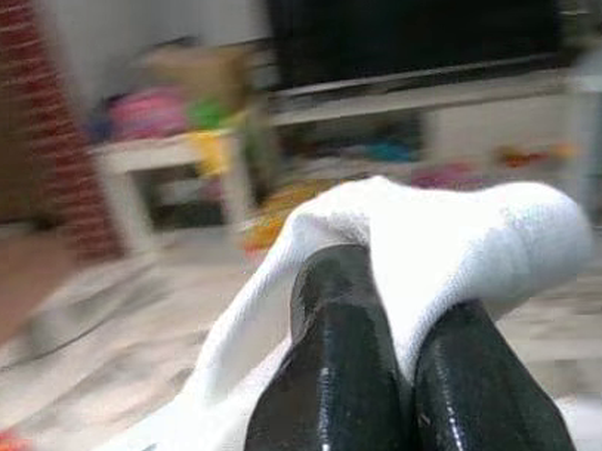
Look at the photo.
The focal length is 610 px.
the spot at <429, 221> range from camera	0.082m
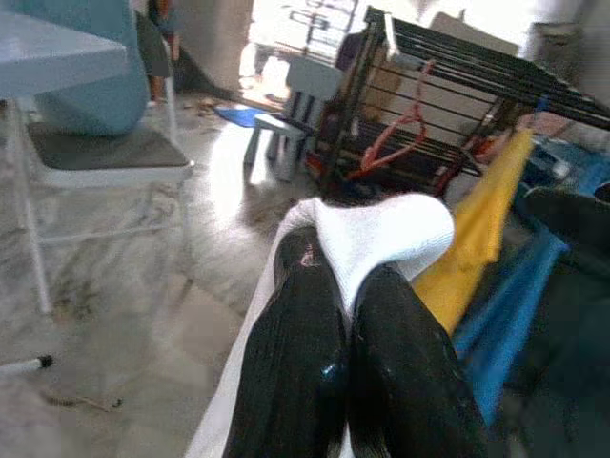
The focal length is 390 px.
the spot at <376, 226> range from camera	0.084m
